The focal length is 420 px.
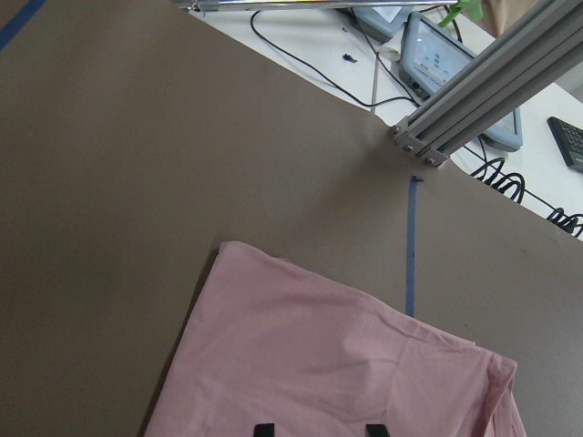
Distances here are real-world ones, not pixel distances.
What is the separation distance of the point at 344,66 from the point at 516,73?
36.5 centimetres

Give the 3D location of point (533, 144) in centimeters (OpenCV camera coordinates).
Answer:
(53.4, -17.0, 93.7)

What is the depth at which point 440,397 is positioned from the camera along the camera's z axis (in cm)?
37.1

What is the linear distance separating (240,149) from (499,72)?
253 millimetres

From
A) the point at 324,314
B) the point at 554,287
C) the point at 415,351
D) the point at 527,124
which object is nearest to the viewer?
the point at 324,314

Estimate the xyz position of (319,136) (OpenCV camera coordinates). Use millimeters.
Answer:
(29, -89, 444)

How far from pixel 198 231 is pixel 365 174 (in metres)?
0.204

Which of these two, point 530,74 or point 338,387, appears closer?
point 338,387

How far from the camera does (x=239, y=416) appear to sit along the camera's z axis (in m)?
0.282

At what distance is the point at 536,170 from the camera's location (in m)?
0.883

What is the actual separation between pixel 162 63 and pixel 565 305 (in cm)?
54.2

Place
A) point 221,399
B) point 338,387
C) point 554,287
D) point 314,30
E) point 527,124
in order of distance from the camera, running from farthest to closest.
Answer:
1. point 527,124
2. point 314,30
3. point 554,287
4. point 338,387
5. point 221,399

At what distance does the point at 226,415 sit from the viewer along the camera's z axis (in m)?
0.279

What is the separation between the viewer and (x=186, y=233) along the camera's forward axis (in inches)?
12.70

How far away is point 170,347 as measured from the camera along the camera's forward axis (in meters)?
0.281

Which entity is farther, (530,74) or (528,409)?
(528,409)

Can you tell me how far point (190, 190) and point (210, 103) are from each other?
98mm

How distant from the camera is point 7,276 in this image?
254 mm

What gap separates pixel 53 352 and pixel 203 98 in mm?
244

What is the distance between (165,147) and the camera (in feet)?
1.138

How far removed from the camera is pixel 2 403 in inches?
8.91

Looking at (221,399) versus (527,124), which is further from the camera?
(527,124)

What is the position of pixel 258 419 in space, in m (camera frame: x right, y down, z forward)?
(-0.023, 0.134, 0.287)
